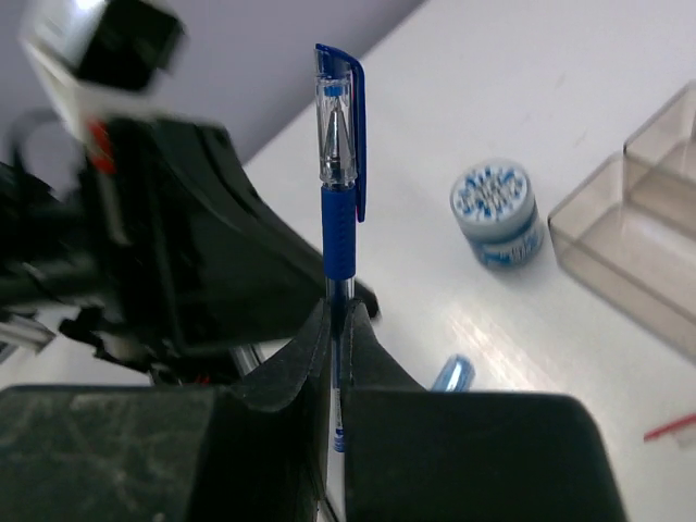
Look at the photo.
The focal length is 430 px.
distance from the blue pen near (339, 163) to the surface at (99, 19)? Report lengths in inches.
4.9 inches

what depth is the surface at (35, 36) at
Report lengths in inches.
6.7 inches

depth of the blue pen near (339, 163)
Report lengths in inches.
4.6 inches

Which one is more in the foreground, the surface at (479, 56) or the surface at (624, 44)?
the surface at (624, 44)

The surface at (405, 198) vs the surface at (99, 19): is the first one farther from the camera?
yep

